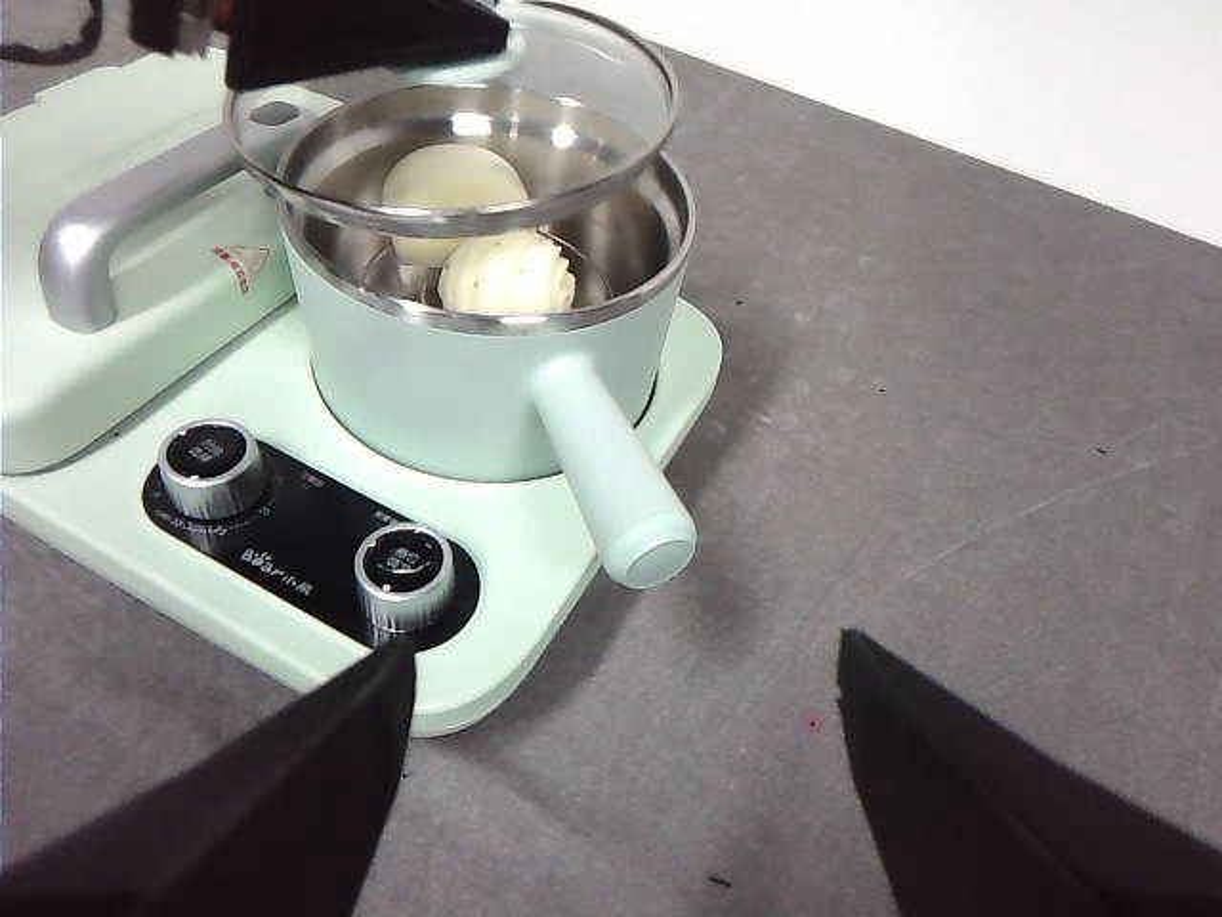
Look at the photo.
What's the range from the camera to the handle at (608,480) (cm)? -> approx. 27.1 centimetres
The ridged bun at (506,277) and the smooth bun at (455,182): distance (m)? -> approx. 0.056 metres
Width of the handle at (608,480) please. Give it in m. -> approx. 0.028 metres
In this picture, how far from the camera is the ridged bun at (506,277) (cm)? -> approx. 33.1 centimetres
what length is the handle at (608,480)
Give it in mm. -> approx. 87 millimetres
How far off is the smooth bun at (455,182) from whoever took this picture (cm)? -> approx. 35.5 centimetres
